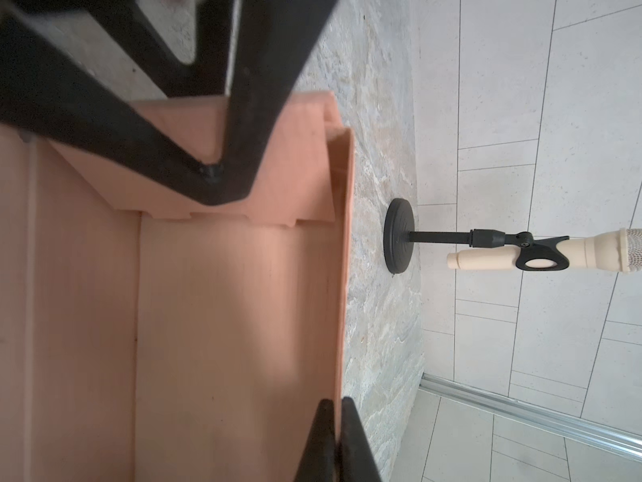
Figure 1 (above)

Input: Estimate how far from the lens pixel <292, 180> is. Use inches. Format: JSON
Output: {"result_in": 3.5}
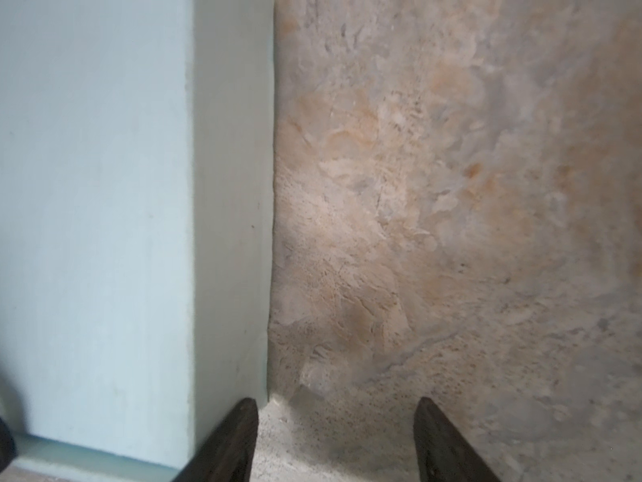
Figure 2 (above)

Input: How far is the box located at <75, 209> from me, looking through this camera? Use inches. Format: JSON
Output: {"result_in": 3.2}
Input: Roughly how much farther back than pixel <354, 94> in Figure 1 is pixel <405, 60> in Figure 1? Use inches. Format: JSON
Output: {"result_in": 5.3}
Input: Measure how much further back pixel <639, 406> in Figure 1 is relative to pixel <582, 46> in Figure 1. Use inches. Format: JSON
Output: {"result_in": 3.8}
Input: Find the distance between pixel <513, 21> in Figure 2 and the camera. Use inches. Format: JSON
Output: {"result_in": 3.5}
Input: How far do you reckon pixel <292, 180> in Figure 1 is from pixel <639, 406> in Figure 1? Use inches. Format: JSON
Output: {"result_in": 32.1}
